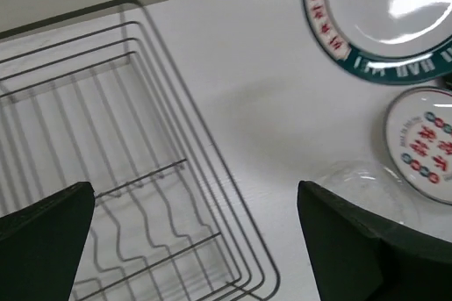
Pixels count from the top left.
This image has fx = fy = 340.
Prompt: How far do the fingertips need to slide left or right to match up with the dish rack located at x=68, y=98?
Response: Left by 19.6 cm.

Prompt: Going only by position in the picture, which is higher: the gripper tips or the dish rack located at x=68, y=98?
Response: The dish rack located at x=68, y=98.

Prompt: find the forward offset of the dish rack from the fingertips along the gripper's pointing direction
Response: About 29.7 cm.

